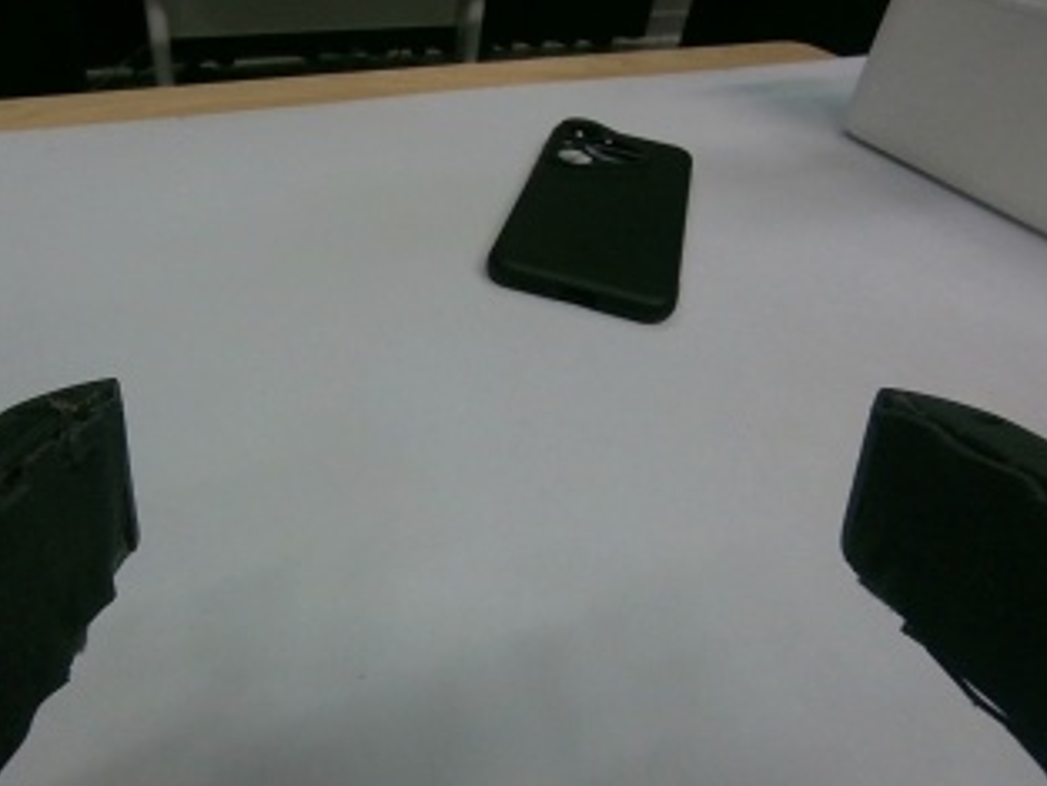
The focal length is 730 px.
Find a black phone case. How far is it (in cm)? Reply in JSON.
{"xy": [593, 222], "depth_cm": 32.4}
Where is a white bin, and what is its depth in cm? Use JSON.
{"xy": [1001, 118], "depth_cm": 37.6}
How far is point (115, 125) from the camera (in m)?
0.376
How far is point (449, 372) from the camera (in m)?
0.253
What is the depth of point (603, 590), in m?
0.194
